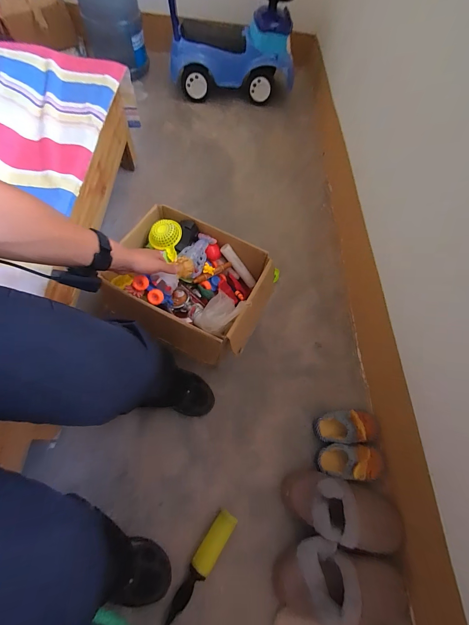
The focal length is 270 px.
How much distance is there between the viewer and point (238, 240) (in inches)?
27.84

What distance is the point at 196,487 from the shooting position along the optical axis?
66.1cm

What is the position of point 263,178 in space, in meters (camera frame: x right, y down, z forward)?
(0.124, -0.570, 1.147)

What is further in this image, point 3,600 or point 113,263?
point 113,263

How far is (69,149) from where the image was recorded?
0.655 m

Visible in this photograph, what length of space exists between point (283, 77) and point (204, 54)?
1.198 feet

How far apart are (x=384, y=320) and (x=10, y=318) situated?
966 mm

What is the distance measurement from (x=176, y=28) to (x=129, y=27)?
228 mm

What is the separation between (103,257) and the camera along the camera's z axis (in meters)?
0.436

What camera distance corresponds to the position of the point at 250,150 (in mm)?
1194

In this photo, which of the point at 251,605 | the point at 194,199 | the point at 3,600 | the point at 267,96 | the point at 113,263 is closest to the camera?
the point at 3,600

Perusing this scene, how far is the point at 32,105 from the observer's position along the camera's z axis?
682 mm

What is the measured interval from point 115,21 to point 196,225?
1.237m

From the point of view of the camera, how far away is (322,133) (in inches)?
47.74

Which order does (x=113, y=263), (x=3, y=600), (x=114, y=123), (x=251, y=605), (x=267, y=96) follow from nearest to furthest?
(x=3, y=600) < (x=113, y=263) < (x=251, y=605) < (x=114, y=123) < (x=267, y=96)

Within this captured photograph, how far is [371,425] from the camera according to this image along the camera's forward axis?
2.397 ft

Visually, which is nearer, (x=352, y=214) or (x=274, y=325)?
(x=274, y=325)

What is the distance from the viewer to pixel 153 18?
1.405 meters

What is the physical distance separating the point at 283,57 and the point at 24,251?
4.665ft

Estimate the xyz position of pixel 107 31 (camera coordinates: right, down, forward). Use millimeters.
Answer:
(-581, -1287, 1238)

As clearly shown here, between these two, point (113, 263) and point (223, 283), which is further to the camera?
point (223, 283)

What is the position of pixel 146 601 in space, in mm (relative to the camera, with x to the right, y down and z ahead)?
(-172, 568, 532)

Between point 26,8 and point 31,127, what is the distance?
3.899 ft
